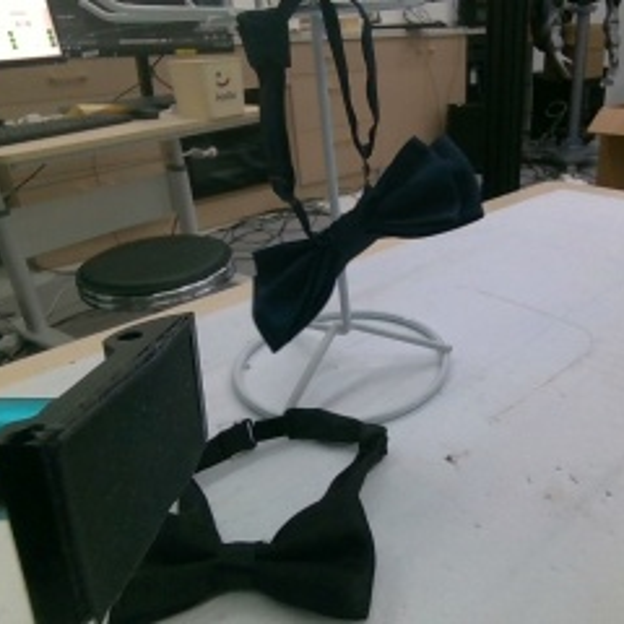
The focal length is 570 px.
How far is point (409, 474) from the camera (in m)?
0.27
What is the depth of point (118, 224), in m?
1.82
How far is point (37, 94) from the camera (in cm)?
208.1
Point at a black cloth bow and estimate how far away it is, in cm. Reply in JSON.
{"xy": [419, 201], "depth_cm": 23.4}
